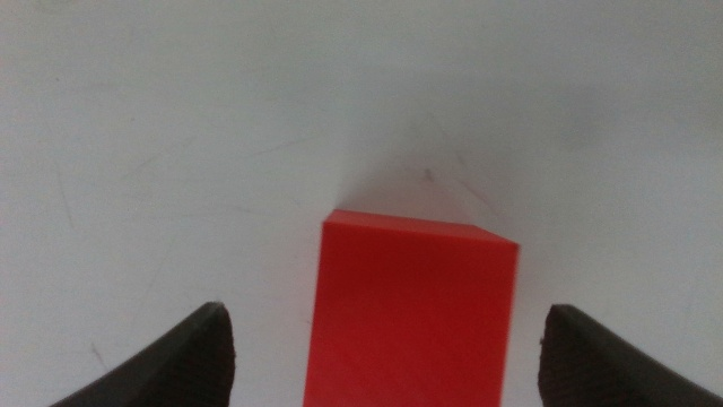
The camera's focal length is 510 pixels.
> how far between the spot at pixel (558,65) and the spot at pixel (37,53)
(Unit: centimeters) Digits only.
17.3
> Check whether the distance from the camera to the spot at pixel (37,53) is below 30 cm.
Yes.
> Which is nearest the camera out of the spot at pixel (703,155) and the spot at pixel (493,341)?
spot at pixel (493,341)
> Can you tell me whether the spot at pixel (558,65) or the spot at pixel (468,337) is closer to the camera?
spot at pixel (468,337)
> What is the depth value of the spot at pixel (377,138)? (Unit: centimeters) Digits only.
17.1
> Please tell me the depth of the spot at pixel (705,122) as seen from the camera. (Unit: centimeters) Digits only.
17.1
